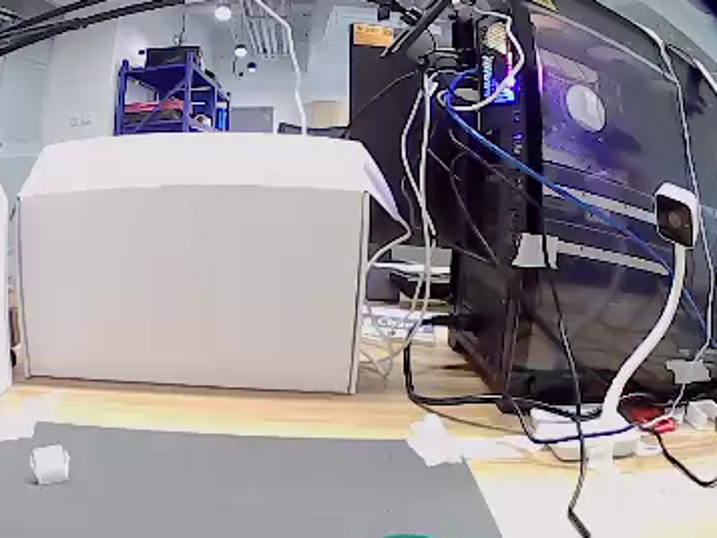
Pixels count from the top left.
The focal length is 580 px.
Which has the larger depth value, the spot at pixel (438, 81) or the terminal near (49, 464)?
spot at pixel (438, 81)

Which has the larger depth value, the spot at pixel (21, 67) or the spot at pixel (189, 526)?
spot at pixel (21, 67)

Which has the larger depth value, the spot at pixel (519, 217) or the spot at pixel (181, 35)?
spot at pixel (181, 35)

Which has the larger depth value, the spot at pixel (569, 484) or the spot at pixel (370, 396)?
spot at pixel (370, 396)

